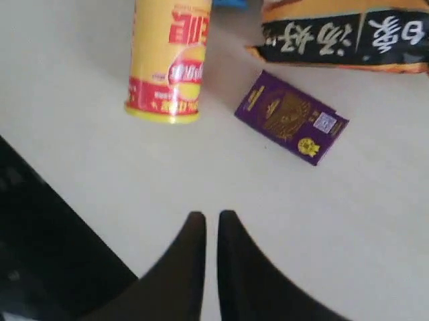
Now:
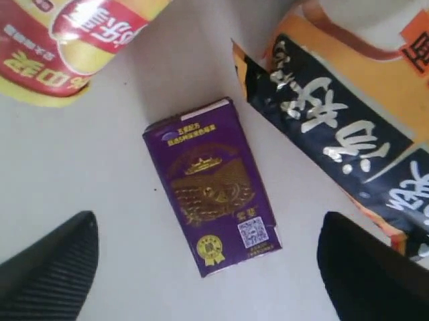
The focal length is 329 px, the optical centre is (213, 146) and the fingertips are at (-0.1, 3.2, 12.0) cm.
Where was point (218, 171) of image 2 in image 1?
[282, 105]
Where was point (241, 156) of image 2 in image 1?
[287, 90]
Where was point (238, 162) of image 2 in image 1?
[288, 94]
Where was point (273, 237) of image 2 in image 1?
[339, 118]
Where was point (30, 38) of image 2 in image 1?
[164, 92]
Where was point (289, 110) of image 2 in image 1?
[286, 49]
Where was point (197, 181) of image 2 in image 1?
[275, 117]
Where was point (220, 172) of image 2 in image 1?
[283, 105]
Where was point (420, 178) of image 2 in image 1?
[382, 25]
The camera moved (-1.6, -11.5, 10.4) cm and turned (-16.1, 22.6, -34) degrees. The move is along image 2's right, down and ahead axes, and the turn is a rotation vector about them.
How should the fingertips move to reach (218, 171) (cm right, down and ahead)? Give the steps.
In image 1: (282, 105)
Lens distortion: small
With the camera's turn undone = (282, 105) rotated by (16.1, -22.6, 34) degrees = (198, 22)
Parallax in y = 22 - 171 = -149 px
Pixels from centre = 22 - 146 = -124 px
Depth = (focal length × move down - pixels from centre × move ahead) / parallax = (329 × (-11.5) - (-124) × 10.4) / (-149) = (-3783.5 - (-1289.6)) / (-149) = -2493.9 / (-149) = 16.7 cm
Right of the camera = (x - centre x) × depth / focal length = (218 - 213) × 16.7 / 329 = 0.3 cm
Down from the camera = (y - centre y) × depth / focal length = (171 - 146) × 16.7 / 329 = 1.3 cm
Offset = (right, down, depth) - fingertips = (0.3, 1.3, 16.7) - (-0.1, 3.2, 12.0) = (0.4, -1.9, 4.7) cm
Between the fingers? no
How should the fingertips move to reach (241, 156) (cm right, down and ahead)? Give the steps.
In image 1: (287, 90)
Lens distortion: small
With the camera's turn undone = (287, 90) rotated by (16.1, -22.6, 34) degrees = (211, 12)
Parallax in y = 12 - 156 = -144 px
Pixels from centre = 12 - 146 = -134 px
Depth = (focal length × move down - pixels from centre × move ahead) / parallax = (329 × (-11.5) - (-134) × 10.4) / (-144) = (-3783.5 - (-1393.6)) / (-144) = -2389.9 / (-144) = 16.6 cm
Right of the camera = (x - centre x) × depth / focal length = (241 - 213) × 16.6 / 329 = 1.4 cm
Down from the camera = (y - centre y) × depth / focal length = (156 - 146) × 16.6 / 329 = 0.5 cm
Offset = (right, down, depth) - fingertips = (1.4, 0.5, 16.6) - (-0.1, 3.2, 12.0) = (1.5, -2.7, 4.6) cm
Between the fingers? no
